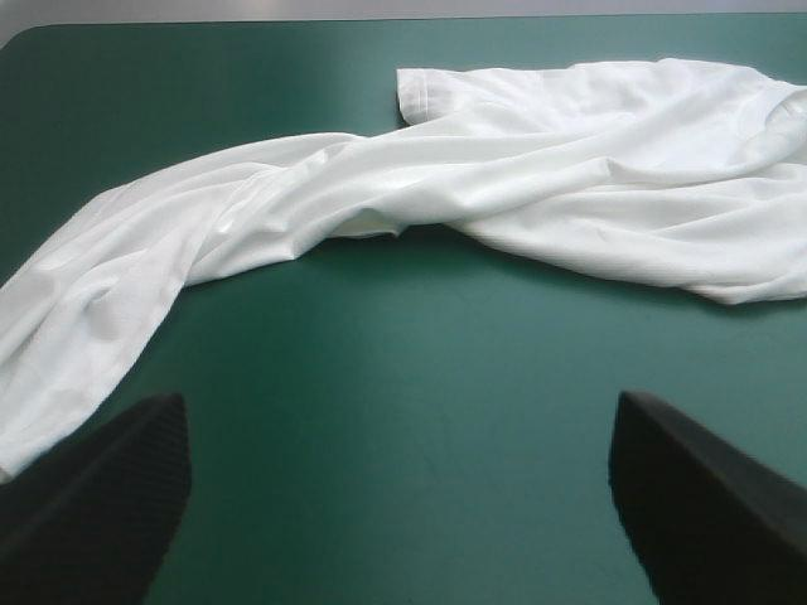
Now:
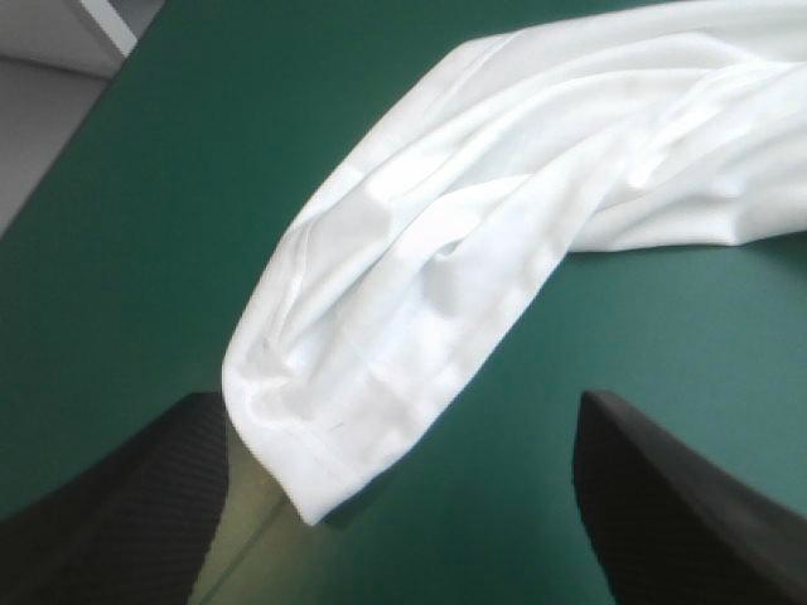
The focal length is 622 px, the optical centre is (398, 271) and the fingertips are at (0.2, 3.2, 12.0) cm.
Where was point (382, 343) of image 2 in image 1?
[60, 365]
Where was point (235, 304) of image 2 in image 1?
out of view
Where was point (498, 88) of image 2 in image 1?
[126, 205]
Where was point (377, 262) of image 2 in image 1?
[49, 312]
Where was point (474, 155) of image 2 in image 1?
[114, 240]
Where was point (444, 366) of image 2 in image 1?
[111, 366]
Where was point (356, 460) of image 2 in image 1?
[44, 432]
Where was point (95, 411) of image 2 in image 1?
out of view
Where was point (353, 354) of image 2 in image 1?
[37, 378]
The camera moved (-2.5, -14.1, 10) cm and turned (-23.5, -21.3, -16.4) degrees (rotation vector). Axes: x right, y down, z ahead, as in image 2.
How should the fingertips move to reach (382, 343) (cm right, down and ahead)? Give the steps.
Same point in image 1: (60, 365)
Lens distortion: small
Without the rotation = (60, 365) rotated by (23.5, 21.3, 16.4) degrees = (334, 48)
Disparity in y = 48 − 343 = -295 px
Pixels from centre = 48 − 271 = -223 px
Depth = (focal length × move down − pixels from centre × move ahead) ÷ disparity = (622 × (-14.1) − (-223) × 10) ÷ (-295) = (-8770.2 − (-2230)) ÷ (-295) = -6540.2 ÷ (-295) = 22.2 cm
Right of the camera = (x − centre x) × depth ÷ focal length = (382 − 398) × 22.2 ÷ 622 = -0.6 cm
Down from the camera = (y − centre y) × depth ÷ focal length = (343 − 271) × 22.2 ÷ 622 = 2.6 cm
Offset = (right, down, depth) − fingertips = (-0.6, 2.6, 22.2) − (0.2, 3.2, 12.0) = (-0.8, -0.6, 10.2) cm
Would closing now pinch that exact spot? no
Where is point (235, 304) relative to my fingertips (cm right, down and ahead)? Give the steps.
Same point in image 1: out of view, so can't triangulate
Depth by eye ≈ 23.7 cm
Right of the camera = (x − centre x) × depth ÷ focal length = (235 − 398) × 23.7 ÷ 622 = -6.2 cm
Down from the camera = (y − centre y) × depth ÷ focal length = (304 − 271) × 23.7 ÷ 622 = 1.3 cm
Offset = (right, down, depth) − fingertips = (-6.2, 1.3, 23.7) − (0.2, 3.2, 12.0) = (-6.4, -1.9, 11.7) cm
Would closing now pinch that exact spot? no
